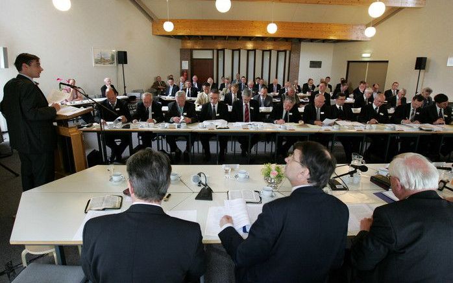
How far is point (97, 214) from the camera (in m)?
1.948
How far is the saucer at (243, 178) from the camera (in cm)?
264.1
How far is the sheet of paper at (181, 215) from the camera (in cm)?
200.0
